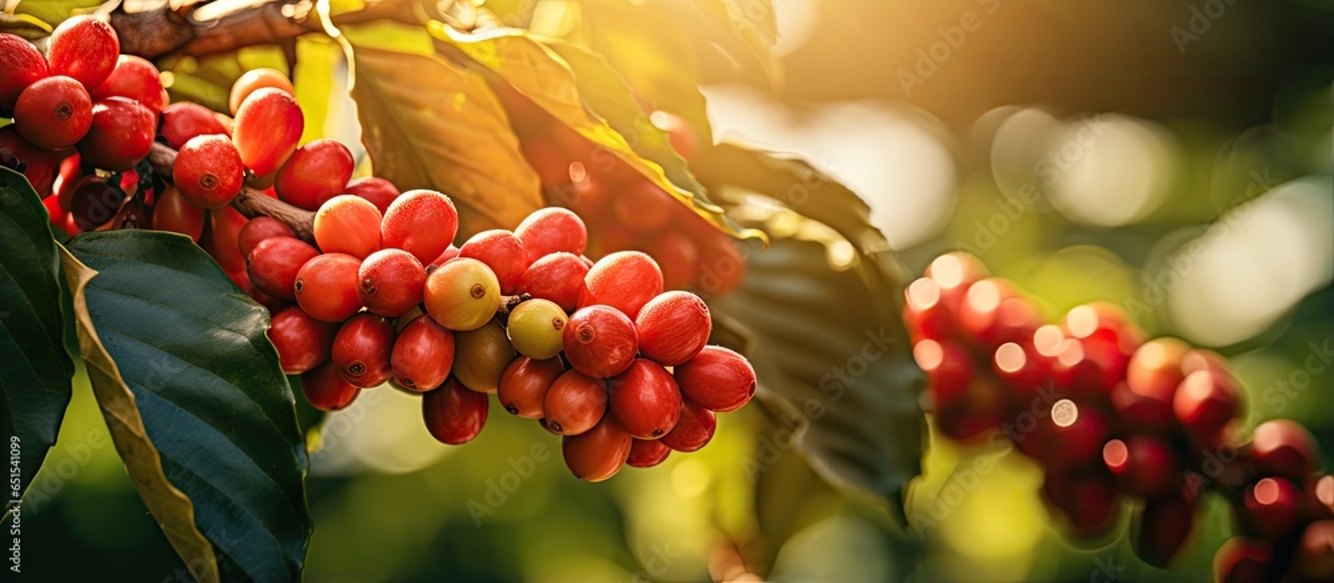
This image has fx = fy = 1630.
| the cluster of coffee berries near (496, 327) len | 4 inches |
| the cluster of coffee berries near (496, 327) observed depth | 11 inches |
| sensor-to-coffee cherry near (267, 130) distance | 12 inches |
